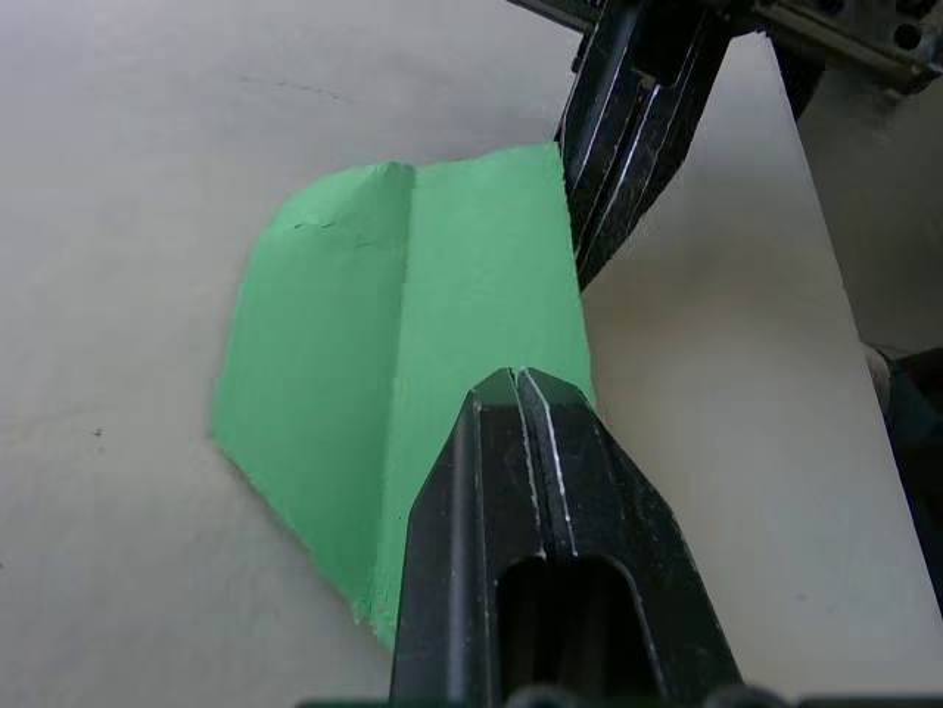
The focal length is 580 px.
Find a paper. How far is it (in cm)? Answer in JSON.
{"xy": [401, 280], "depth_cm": 12.7}
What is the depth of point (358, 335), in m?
0.119
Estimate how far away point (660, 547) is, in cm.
6.1
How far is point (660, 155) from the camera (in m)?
0.134
